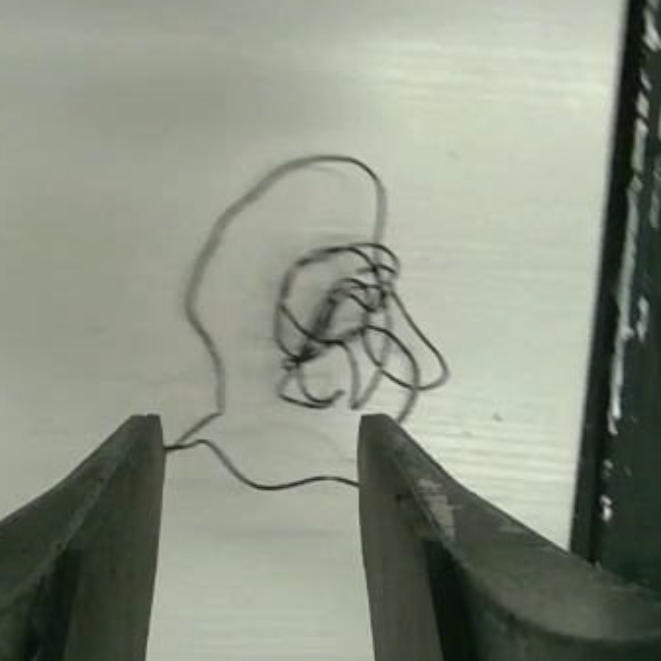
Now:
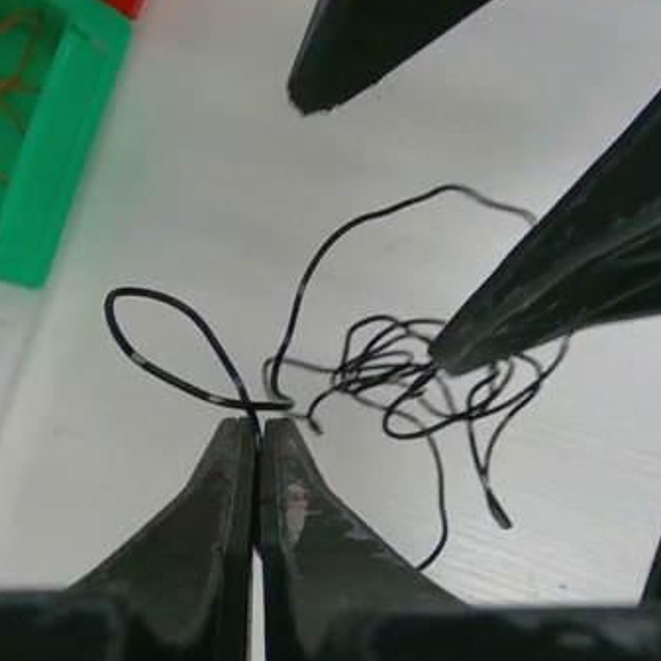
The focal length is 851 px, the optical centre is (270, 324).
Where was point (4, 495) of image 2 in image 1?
out of view
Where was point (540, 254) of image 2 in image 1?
moved
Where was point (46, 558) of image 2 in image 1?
out of view
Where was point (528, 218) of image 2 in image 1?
[364, 1]
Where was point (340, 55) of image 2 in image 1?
moved
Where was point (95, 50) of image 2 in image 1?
out of view
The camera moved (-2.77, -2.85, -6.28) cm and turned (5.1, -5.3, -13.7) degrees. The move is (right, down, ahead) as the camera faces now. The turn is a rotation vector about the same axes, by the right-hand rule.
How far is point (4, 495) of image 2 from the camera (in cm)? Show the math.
In image 1: out of view, so can't triangulate
Depth ≈ 38.3 cm
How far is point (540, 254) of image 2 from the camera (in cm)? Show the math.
In image 1: it moved, so can't triangulate
Depth ≈ 13.4 cm
